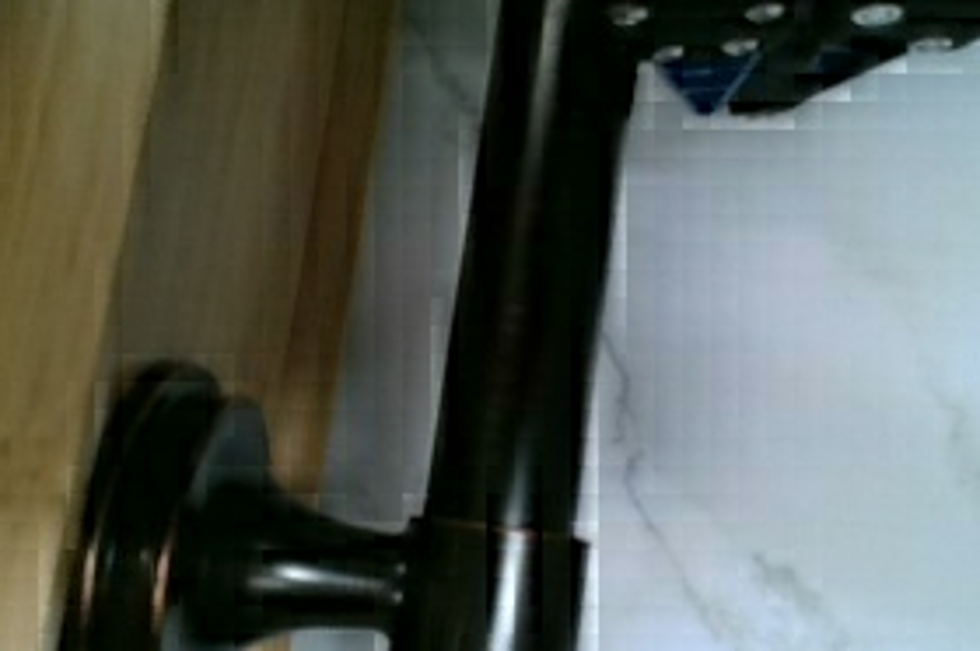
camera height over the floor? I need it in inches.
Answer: The camera is at 8.9 in.
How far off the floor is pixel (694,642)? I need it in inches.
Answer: It's 0.0 in up.
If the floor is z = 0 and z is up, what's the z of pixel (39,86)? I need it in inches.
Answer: It's 5.1 in up.
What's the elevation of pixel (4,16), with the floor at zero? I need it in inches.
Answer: It's 5.1 in up.
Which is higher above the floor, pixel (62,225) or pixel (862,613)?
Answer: Pixel (62,225) is higher.
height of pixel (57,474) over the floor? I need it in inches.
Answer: Its height is 5.1 in.
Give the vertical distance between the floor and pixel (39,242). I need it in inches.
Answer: It's 5.2 in up.
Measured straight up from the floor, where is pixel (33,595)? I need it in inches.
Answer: It's 5.1 in up.
